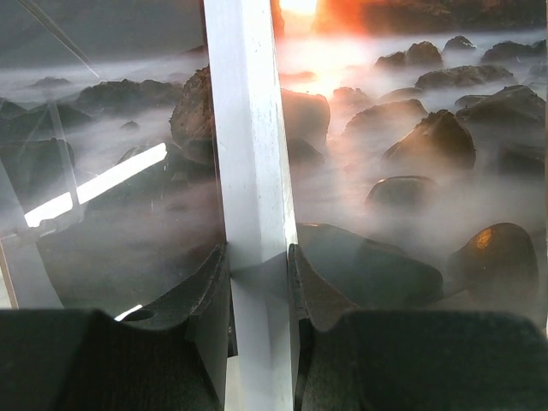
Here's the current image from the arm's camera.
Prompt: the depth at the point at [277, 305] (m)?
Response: The camera is 0.138m from the point at [277, 305].

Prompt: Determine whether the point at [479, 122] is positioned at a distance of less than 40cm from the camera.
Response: Yes

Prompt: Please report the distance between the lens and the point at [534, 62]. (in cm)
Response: Depth: 19.5cm.

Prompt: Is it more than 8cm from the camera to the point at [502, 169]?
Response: Yes

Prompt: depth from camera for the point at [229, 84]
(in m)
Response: 0.125m, roughly.

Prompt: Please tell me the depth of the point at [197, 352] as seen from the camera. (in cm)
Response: Its depth is about 7.3cm.

